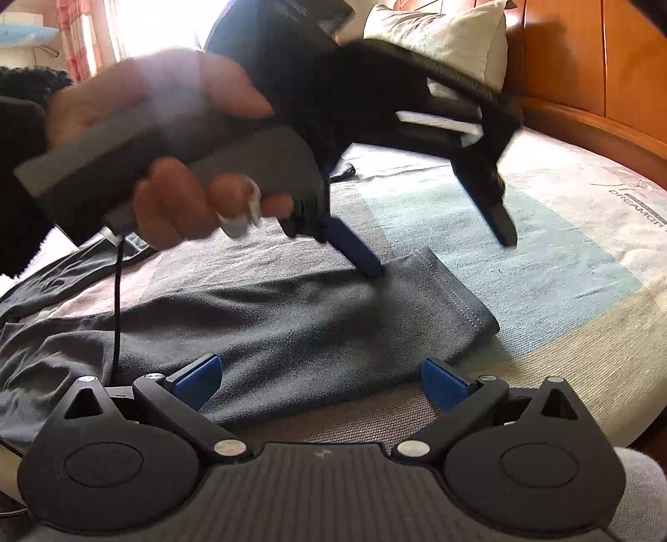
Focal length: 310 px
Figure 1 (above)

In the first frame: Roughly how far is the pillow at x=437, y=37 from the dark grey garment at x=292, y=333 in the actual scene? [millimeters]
approx 798 millimetres

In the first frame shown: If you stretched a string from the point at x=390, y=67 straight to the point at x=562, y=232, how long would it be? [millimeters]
Roughly 221 millimetres.

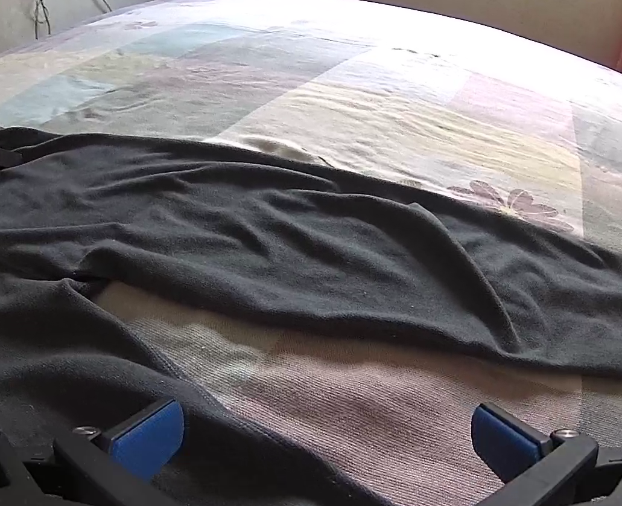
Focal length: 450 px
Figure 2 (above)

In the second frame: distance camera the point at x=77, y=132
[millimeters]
Depth: 440 millimetres.

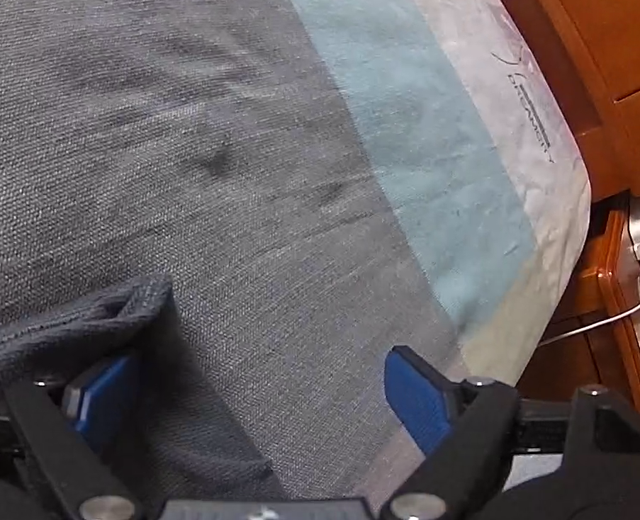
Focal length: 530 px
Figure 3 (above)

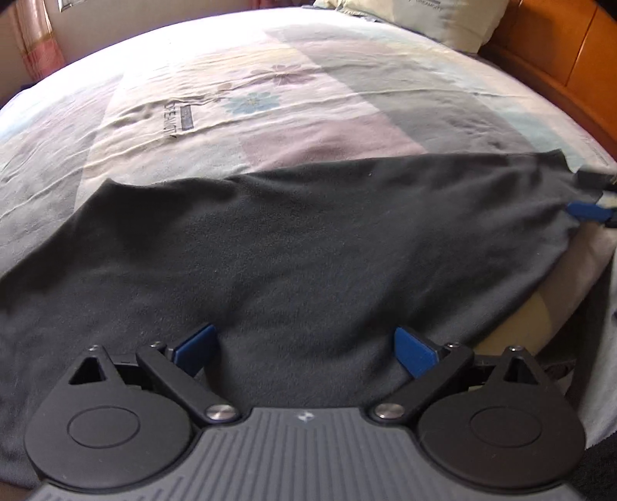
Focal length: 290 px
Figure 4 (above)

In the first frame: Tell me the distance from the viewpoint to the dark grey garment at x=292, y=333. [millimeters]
186 millimetres, roughly.

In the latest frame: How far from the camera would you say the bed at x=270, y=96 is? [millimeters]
It's roughly 322 millimetres from the lens.

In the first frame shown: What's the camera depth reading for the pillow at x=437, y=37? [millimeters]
Close to 546 millimetres.

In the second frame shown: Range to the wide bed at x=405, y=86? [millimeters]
The depth is 566 millimetres.

